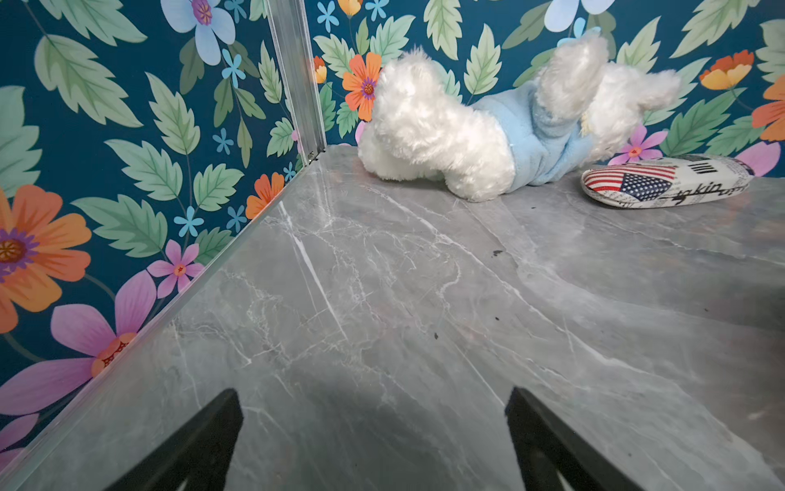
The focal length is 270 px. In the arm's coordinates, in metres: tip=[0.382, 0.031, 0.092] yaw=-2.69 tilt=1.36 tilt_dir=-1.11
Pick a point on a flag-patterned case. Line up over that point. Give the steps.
Flag-patterned case: at (662, 181)
Going straight down, the gripper lands at: (388, 473)
Offset right in the image ~ 0.270 m
Offset up in the image ~ 0.198 m
Image right, in the arm's axes = (cos(yaw), sin(yaw)) = (cos(-2.69), sin(-2.69)) = (-0.900, -0.436)
Image up, in the arm's axes = (-sin(yaw), cos(yaw)) = (0.436, -0.900)
Move = offset right * image right + offset up * image up = 0.270 * (-0.900, -0.436) + 0.198 * (0.436, -0.900) = (-0.157, -0.296) m
Target = tip + move = (0.382, 0.031) + (-0.157, -0.296) = (0.225, -0.265) m
Distance to move = sqrt((-0.157)**2 + (-0.296)**2) = 0.335 m
Lined up before the move (within 0.02 m)? 0.335 >= 0.02, so no
